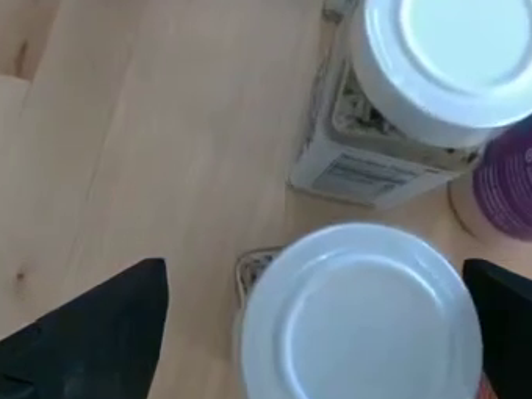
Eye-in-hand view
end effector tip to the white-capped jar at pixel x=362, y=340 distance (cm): 2.2
